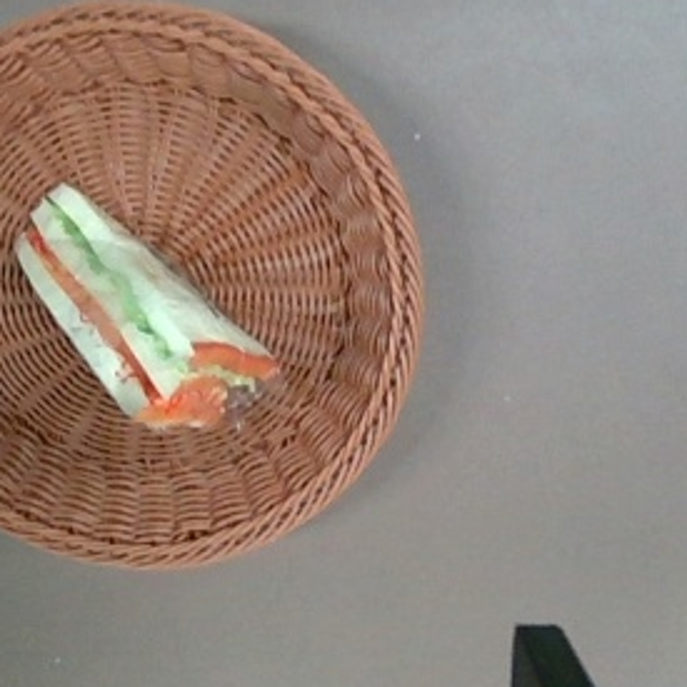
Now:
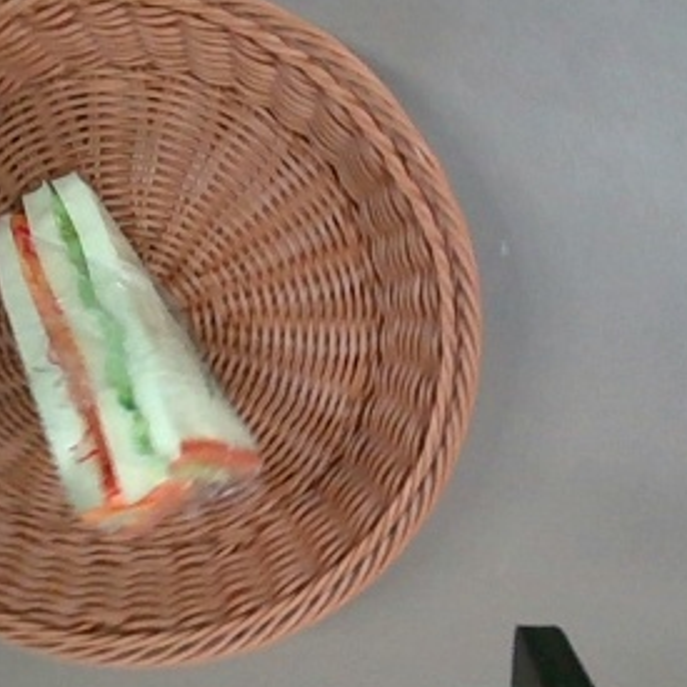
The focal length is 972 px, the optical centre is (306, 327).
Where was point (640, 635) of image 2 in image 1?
[641, 419]
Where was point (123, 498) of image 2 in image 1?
[162, 398]
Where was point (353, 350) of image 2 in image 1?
[323, 256]
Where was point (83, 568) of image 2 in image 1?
[172, 496]
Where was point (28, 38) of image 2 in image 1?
out of view
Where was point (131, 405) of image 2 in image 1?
[149, 330]
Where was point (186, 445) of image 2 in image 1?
[197, 345]
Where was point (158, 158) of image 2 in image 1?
[123, 153]
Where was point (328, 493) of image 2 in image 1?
[341, 375]
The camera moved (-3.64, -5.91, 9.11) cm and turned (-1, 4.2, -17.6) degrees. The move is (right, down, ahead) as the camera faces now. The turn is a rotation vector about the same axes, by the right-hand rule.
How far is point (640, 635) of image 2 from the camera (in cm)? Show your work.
Same point in image 1: (641, 419)
Lens distortion: small
Corrected for the turn = (641, 419) rotated by (1, -4.2, 17.6) degrees = (524, 484)
Disparity in y = 484 - 635 = -151 px
Pixels from centre = 484 - 327 = 157 px
Depth = (focal length * move down - pixels from centre * move ahead) / disparity = (972 * (-5.91) - 157 * 9.11) / (-151) = (-5744.52 - 1430.27) / (-151) = -7174.79 / (-151) = 47.5 cm
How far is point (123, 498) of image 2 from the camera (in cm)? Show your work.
Same point in image 1: (162, 398)
Lens distortion: small
Corrected for the turn = (162, 398) rotated by (1, -4.2, 17.6) degrees = (77, 324)
Disparity in y = 324 - 498 = -174 px
Pixels from centre = 324 - 327 = -3 px
Depth = (focal length * move down - pixels from centre * move ahead) / disparity = (972 * (-5.91) - (-3) * 9.11) / (-174) = (-5744.52 - (-27.33)) / (-174) = -5717.19 / (-174) = 32.9 cm
